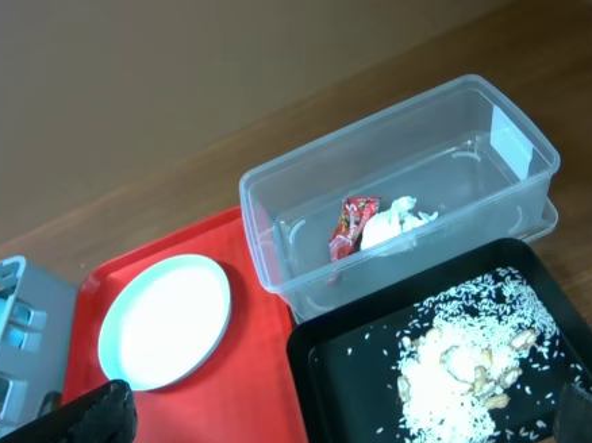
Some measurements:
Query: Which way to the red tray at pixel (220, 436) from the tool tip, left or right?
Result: Left
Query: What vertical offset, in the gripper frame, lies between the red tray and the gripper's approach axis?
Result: Down by 301 millimetres
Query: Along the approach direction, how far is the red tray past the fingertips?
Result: 254 millimetres
